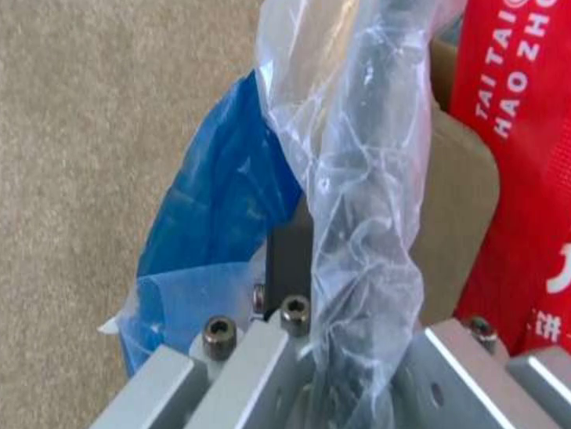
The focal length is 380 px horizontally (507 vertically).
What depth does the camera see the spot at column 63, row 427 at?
34.1 centimeters.
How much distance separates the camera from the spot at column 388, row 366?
9.0 centimeters.
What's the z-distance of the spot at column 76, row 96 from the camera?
43.9 centimeters.
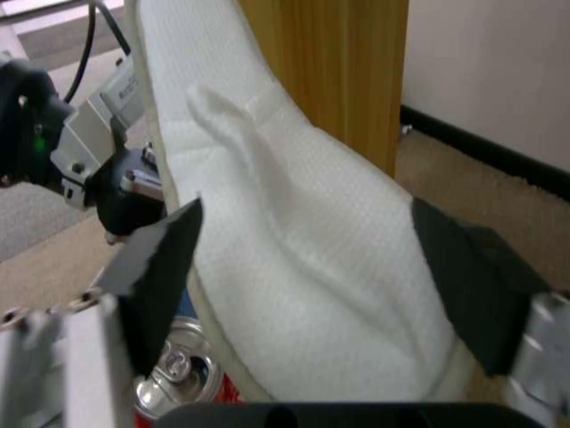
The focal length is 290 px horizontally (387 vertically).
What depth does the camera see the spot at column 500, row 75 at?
72.0 centimeters.
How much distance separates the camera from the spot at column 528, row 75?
67.3 centimeters.
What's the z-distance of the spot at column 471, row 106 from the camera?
80.5 centimeters.
